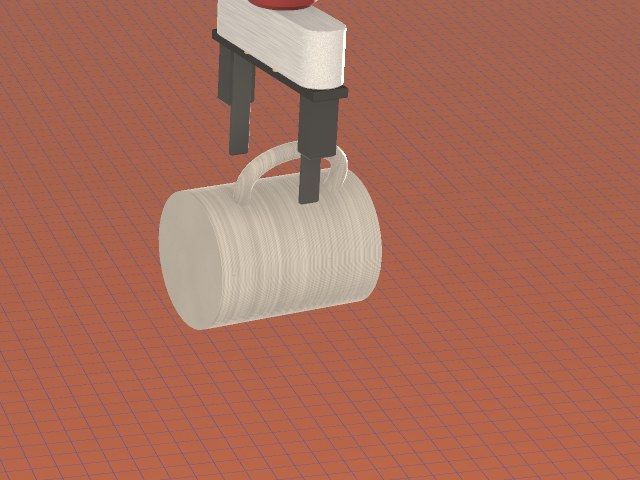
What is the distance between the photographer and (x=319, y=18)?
1450mm

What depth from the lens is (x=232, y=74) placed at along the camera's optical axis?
5.011 ft

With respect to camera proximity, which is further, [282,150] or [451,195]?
[451,195]

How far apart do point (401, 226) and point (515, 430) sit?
775 mm

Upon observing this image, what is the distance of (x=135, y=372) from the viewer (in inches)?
149.89

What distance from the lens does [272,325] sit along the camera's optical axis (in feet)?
13.07

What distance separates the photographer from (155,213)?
4.39m

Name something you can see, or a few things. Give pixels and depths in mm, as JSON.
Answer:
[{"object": "mug", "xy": [269, 244], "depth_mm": 1488}]

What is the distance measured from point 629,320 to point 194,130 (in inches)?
41.88

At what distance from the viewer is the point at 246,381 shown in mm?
3795

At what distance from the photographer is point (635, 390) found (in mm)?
3823

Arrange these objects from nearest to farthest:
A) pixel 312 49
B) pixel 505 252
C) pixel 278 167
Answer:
pixel 312 49 < pixel 505 252 < pixel 278 167

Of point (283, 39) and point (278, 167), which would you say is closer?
point (283, 39)

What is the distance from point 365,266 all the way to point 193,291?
10.1cm

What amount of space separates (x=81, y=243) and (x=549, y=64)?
4.407 feet

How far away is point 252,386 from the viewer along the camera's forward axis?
3780 mm

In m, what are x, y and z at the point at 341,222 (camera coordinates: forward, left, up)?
(1.511, -0.012, 0.010)

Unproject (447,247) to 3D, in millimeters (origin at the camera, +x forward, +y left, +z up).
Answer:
(4310, -209, -12)
